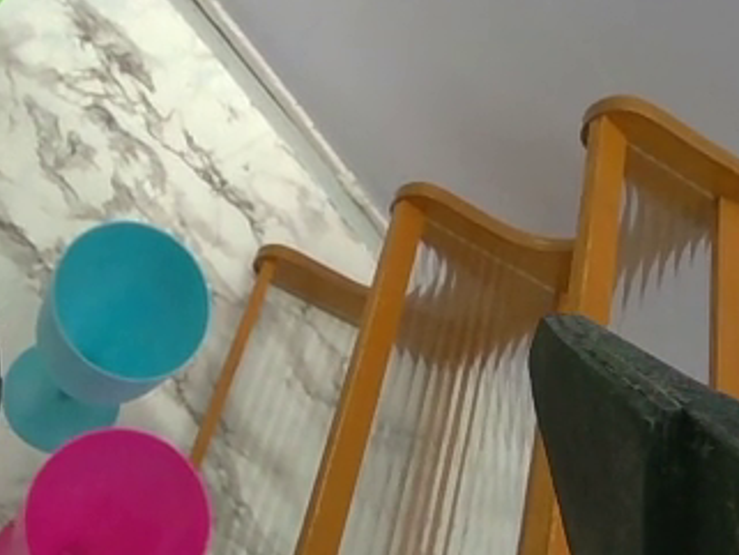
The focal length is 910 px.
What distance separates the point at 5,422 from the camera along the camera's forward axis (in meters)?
0.550

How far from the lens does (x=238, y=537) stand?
1.946 feet

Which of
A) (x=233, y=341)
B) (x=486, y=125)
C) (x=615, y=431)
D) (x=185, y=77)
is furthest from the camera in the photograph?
(x=185, y=77)

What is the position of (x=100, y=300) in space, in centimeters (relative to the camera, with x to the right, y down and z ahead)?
(-15.0, 1.3, 49.8)

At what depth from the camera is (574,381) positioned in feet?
0.434

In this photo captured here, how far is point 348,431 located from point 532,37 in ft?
0.971

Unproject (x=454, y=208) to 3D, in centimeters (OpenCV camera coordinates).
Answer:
(5.2, -4.3, 56.3)

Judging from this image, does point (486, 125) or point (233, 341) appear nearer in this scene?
point (233, 341)

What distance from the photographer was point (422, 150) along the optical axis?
71.8 centimetres

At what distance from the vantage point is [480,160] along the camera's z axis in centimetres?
68.6

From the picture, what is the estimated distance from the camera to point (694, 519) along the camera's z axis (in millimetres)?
95

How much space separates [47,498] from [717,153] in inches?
14.98

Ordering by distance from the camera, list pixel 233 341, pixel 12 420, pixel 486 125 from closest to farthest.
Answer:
1. pixel 12 420
2. pixel 233 341
3. pixel 486 125

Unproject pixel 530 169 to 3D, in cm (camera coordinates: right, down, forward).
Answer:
(11.6, -7.9, 66.1)

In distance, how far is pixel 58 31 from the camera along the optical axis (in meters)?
0.681

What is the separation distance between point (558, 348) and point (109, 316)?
0.408m

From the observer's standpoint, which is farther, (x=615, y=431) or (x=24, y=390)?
(x=24, y=390)

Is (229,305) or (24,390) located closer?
(24,390)

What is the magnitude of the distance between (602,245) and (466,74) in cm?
26.2

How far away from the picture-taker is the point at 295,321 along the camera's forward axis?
680 millimetres

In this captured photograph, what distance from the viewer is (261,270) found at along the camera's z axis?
65.5 cm

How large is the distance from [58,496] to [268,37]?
1.480 feet

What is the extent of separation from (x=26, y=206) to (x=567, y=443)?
21.63 inches
